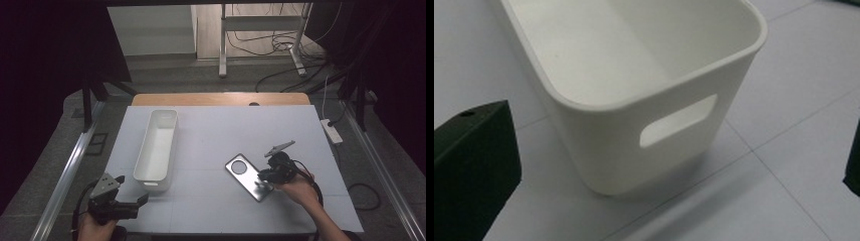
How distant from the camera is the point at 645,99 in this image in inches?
4.66

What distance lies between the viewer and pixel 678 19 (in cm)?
20.6

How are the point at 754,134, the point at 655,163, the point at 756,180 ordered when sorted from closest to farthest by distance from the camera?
the point at 655,163 < the point at 756,180 < the point at 754,134

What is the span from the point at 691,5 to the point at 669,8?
24 mm

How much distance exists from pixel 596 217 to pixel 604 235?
0.039 feet

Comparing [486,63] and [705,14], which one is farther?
[486,63]

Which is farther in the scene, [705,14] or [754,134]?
[754,134]

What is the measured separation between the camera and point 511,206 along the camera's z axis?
191 millimetres

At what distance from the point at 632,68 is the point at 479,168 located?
0.615ft

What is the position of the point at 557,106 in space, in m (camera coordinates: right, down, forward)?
(-0.032, -0.005, 0.122)

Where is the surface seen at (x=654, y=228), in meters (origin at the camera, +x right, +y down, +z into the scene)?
(0.005, 0.061, 0.185)

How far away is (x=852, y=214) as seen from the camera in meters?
0.192

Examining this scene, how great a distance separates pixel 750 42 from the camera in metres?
0.152

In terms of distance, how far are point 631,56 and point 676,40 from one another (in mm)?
53

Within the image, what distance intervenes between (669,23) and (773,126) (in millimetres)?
98

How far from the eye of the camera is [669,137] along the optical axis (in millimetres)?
161

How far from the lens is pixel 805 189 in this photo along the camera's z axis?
20.0cm

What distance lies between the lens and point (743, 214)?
0.190 m

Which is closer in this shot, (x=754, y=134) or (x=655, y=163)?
(x=655, y=163)

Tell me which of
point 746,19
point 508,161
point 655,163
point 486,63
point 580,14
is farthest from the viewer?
point 580,14

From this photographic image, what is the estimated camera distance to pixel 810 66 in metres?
0.262

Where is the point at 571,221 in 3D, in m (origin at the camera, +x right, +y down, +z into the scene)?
(-0.042, 0.057, 0.187)

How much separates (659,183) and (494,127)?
13.3 cm
